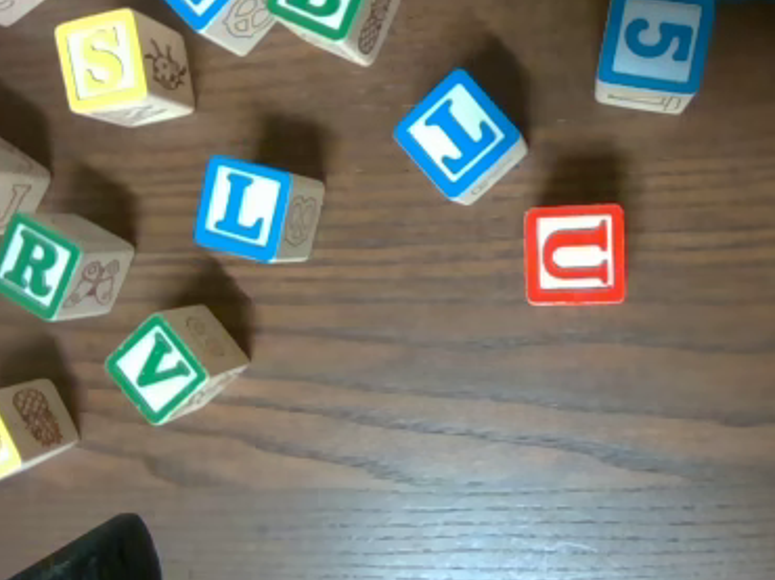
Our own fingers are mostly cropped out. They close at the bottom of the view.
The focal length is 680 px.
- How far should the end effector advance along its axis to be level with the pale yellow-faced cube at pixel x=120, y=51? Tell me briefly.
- Roughly 168 millimetres ahead of the tips.
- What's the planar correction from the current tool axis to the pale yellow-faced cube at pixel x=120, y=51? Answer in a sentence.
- Shift 122 millimetres left and 57 millimetres up.
